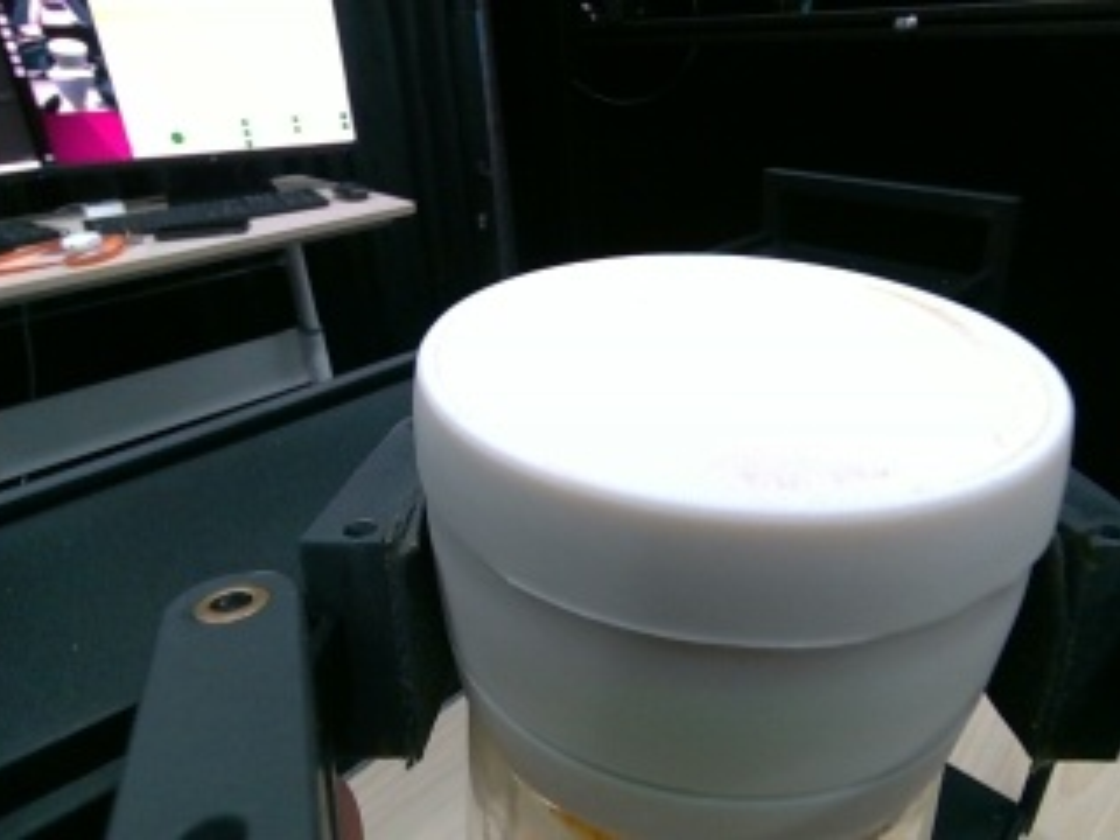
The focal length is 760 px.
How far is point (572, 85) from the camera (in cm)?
122.8
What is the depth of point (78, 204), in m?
1.40
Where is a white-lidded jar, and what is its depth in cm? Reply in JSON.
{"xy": [743, 442], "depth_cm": 6.2}
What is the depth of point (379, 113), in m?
1.96
